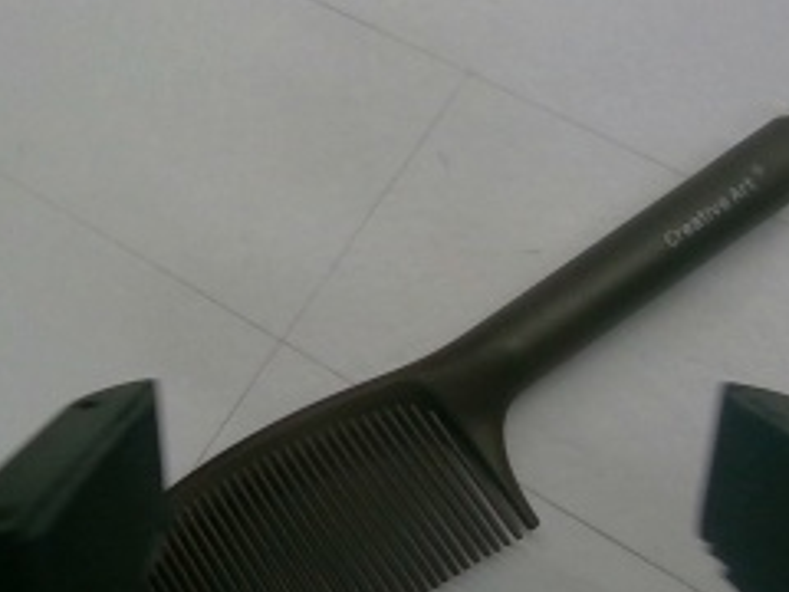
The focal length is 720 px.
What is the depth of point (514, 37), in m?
0.20
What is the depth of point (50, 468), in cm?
7.4
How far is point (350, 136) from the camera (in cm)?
19.5
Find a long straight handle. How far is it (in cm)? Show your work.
Location: (770, 166)
Opposite edges: (625, 225), (666, 285)
Size in the image = √((666 − 625)² + (285 − 225)²) = 73 px
Actual size ≈ 1.7 cm
Distance from the camera = focal length × actual size ÷ size in the image = 720 × 1.7 ÷ 73 = 16.8 cm
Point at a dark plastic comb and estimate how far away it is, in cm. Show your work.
Location: (366, 494)
Opposite edges: (424, 360), (535, 519)
Size in the image = √((535 − 424)² + (519 − 360)²) = 194 px
Actual size ≈ 4.4 cm
Distance from the camera = focal length × actual size ÷ size in the image = 720 × 4.4 ÷ 194 = 16.3 cm
